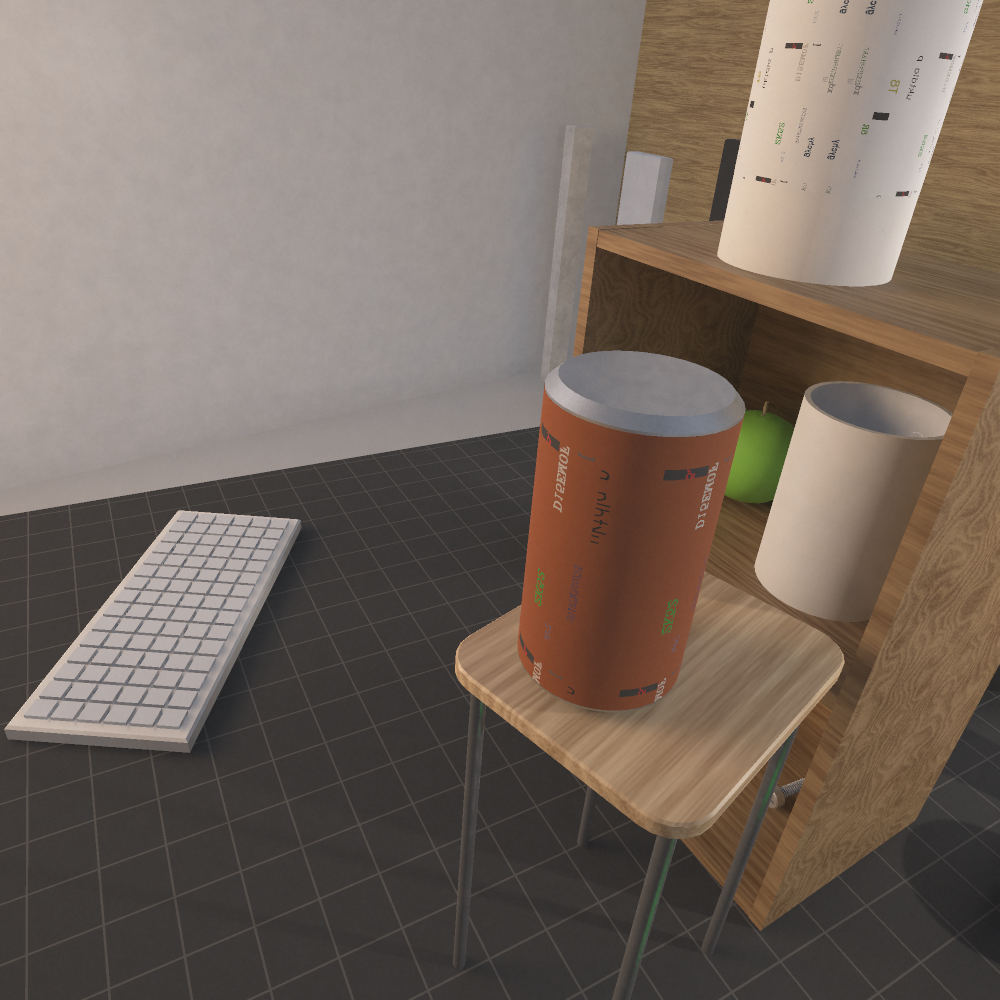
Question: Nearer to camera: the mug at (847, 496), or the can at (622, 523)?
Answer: can

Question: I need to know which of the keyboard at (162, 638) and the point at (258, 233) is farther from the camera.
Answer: point at (258, 233)

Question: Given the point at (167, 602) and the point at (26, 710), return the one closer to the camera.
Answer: point at (26, 710)

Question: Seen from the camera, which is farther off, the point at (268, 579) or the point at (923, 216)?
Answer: point at (923, 216)

